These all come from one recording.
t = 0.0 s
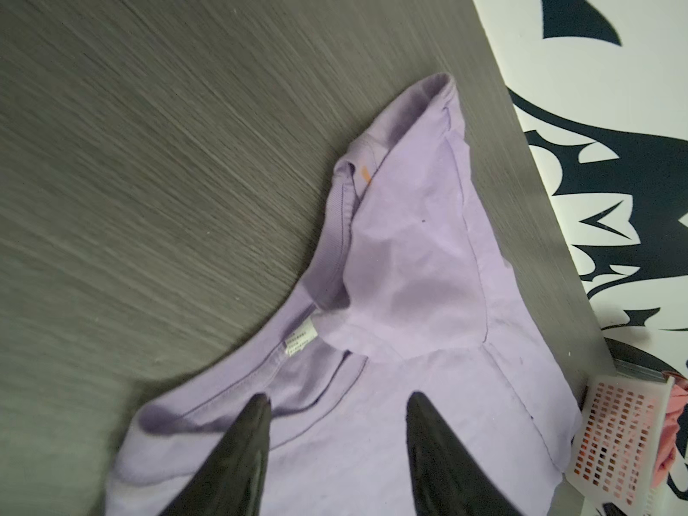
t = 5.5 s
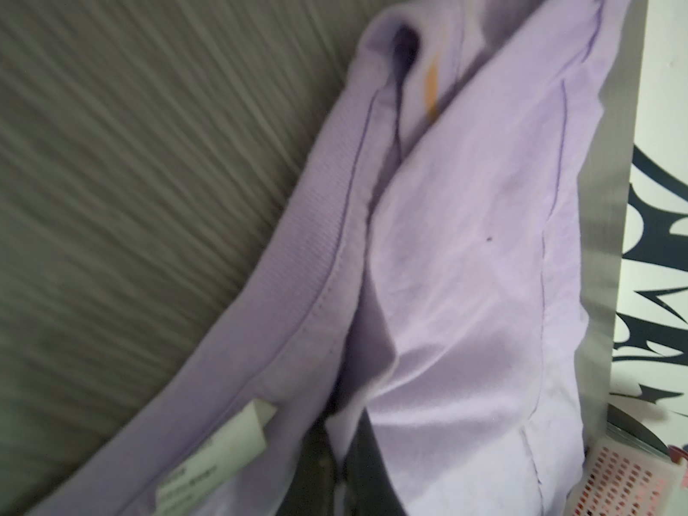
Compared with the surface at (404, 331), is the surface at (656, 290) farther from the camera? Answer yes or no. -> yes
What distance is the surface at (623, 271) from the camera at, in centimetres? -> 38.9
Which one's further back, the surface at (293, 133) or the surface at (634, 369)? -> surface at (634, 369)
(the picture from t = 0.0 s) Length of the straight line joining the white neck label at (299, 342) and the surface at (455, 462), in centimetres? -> 12.7
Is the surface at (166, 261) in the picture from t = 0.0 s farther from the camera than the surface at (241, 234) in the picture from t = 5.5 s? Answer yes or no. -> yes
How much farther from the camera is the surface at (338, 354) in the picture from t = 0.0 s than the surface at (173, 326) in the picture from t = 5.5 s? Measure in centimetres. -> 14.1
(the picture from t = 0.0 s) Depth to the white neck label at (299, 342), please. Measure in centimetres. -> 18.2
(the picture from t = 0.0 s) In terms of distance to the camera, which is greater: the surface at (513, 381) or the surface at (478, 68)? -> surface at (513, 381)
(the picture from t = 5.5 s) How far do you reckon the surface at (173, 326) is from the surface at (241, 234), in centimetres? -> 2.5
